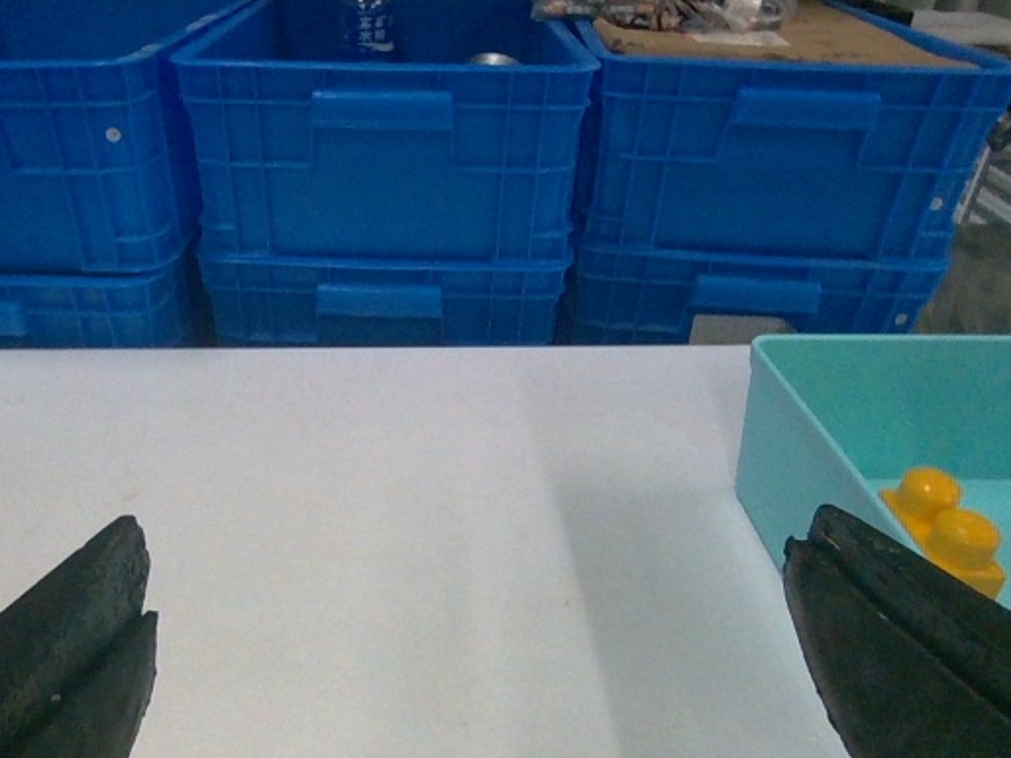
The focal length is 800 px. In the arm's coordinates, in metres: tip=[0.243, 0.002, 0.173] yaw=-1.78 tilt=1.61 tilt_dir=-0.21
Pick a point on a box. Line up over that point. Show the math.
Box: at (784, 425)
Going straight down, the gripper lands: below the picture
Gap right in the picture ~ 0.183 m
Gap up in the picture ~ 0.255 m
Picture right, in the arm's axes = (cos(yaw), sin(yaw)) = (cos(-1.78), sin(-1.78)) = (-0.208, -0.978)
Picture up, in the arm's axes = (-sin(yaw), cos(yaw)) = (0.978, -0.208)
Move = gap right * picture right + gap up * picture up = 0.183 * (-0.208, -0.978) + 0.255 * (0.978, -0.208) = (0.211, -0.232) m
New position = tip + move = (0.243, 0.002) + (0.211, -0.232) = (0.454, -0.230) m
Length of the move = sqrt(0.211**2 + (-0.232)**2) = 0.314 m
Lined up before moving (within 0.02 m)? 0.314 >= 0.02, so no
